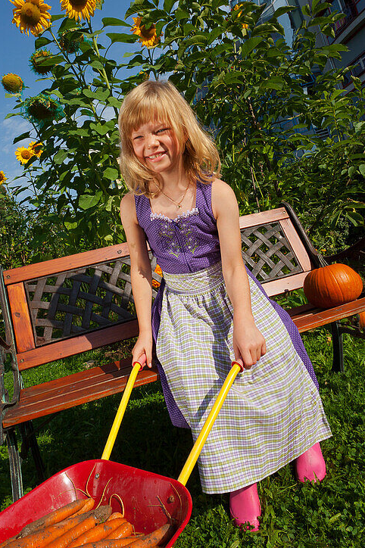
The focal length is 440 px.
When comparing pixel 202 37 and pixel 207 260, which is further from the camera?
pixel 202 37

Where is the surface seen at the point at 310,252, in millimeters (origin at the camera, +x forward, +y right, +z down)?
(3267, 938, -166)

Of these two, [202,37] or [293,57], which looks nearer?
[202,37]

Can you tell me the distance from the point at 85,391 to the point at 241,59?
2630 mm

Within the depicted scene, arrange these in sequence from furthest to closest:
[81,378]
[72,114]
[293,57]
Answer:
[293,57] > [72,114] > [81,378]

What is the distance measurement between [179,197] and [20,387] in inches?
51.6

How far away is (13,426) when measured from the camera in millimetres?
2041

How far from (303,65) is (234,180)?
1.06 m

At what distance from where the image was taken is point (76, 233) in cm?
342

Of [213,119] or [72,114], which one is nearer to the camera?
[72,114]

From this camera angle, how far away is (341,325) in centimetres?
321

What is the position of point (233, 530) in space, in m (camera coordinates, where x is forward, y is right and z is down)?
(1.96, 0.21, 1.07)

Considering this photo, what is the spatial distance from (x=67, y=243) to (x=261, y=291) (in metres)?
1.98

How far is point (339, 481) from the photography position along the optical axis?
2.11 meters

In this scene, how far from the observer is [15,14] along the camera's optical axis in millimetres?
3116

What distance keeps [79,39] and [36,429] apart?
2622 millimetres

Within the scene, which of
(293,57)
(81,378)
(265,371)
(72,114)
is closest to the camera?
(265,371)

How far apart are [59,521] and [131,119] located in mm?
1571

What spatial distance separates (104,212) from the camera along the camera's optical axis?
3.35 meters

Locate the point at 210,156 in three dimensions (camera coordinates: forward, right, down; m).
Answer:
(2.11, 0.14, -0.58)

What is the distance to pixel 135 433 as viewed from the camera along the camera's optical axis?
3004 mm

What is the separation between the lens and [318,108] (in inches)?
139

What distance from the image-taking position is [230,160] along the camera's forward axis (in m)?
3.87
